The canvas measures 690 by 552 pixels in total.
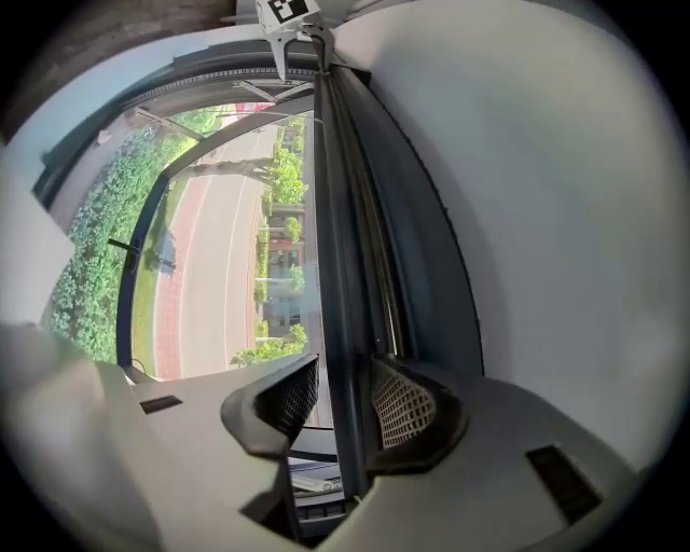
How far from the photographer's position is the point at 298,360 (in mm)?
86

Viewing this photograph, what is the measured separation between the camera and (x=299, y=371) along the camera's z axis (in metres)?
0.079
